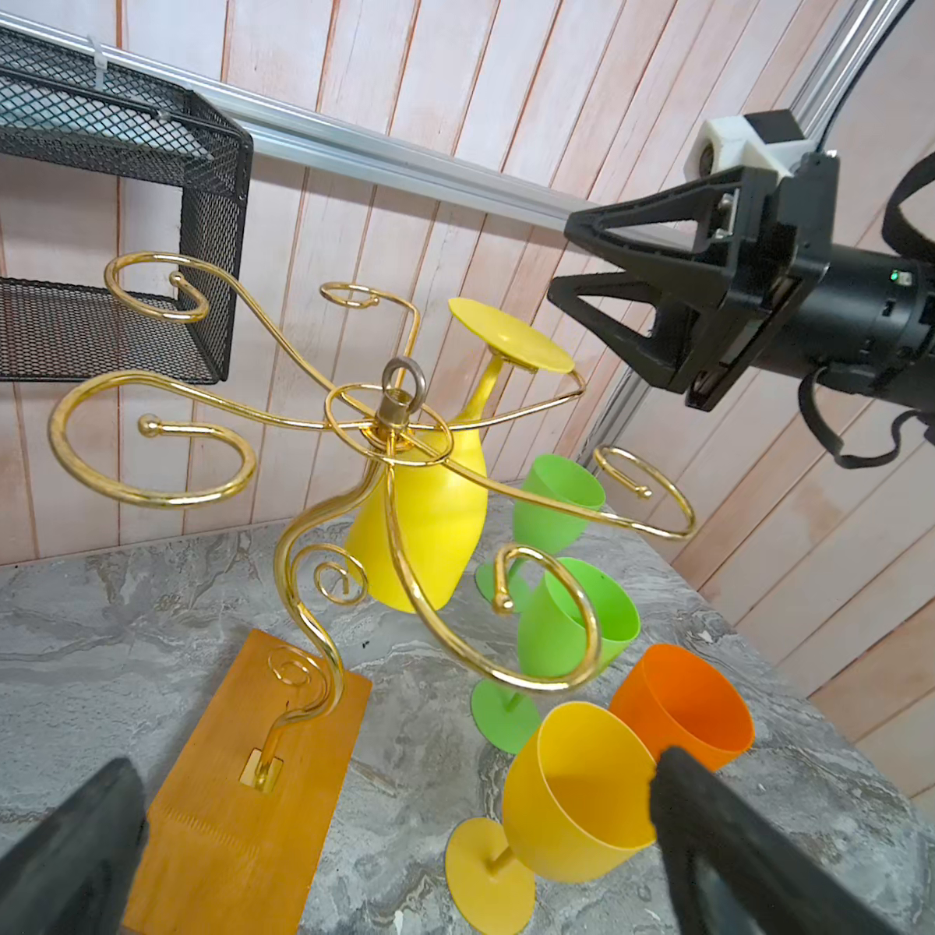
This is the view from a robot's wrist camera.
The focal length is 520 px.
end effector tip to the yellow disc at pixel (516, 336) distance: 229 mm
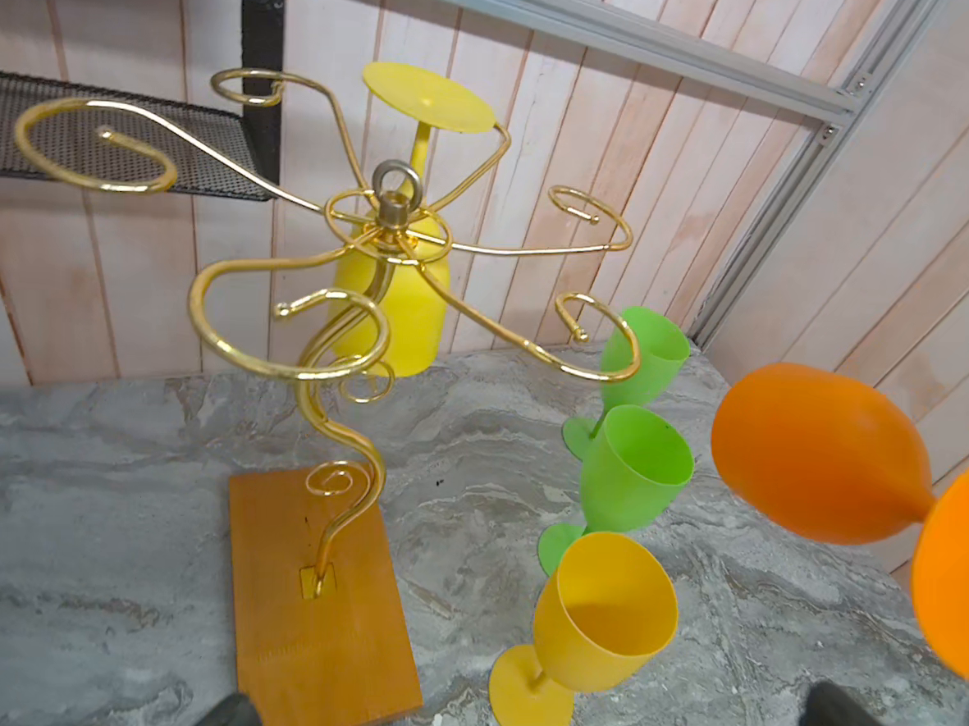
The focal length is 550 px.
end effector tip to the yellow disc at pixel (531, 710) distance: 387 mm
